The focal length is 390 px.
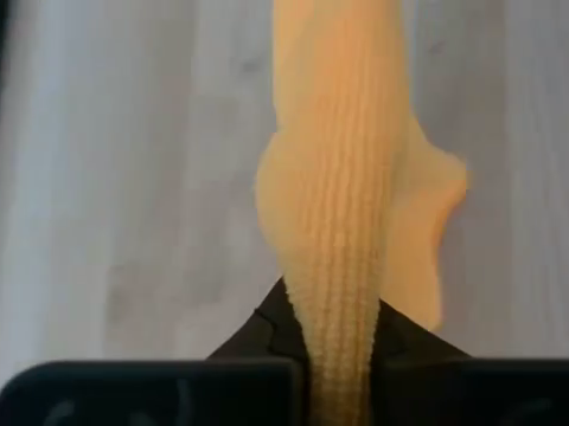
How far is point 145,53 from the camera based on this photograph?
0.259 m

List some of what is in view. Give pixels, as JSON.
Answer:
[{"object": "narrow ridge", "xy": [338, 178]}, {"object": "orange towel", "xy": [341, 337]}]

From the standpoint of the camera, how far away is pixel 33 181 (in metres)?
0.264

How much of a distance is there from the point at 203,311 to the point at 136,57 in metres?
0.177

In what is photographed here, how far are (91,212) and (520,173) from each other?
256 mm

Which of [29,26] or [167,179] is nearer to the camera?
[167,179]

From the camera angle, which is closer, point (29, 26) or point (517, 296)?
point (517, 296)

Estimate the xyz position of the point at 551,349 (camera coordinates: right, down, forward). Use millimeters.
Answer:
(130, 67, 186)

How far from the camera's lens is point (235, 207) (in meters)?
0.230

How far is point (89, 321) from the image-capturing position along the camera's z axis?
24.0 centimetres

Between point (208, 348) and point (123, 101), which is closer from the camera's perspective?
point (208, 348)

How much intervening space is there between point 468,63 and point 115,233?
23.4cm

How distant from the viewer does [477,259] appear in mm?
198

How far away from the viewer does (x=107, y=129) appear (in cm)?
25.7

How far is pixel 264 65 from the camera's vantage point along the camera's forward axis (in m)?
0.238

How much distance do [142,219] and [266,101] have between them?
107mm

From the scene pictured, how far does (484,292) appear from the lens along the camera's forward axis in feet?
0.641

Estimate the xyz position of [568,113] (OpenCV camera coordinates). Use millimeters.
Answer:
(147, -52, 199)
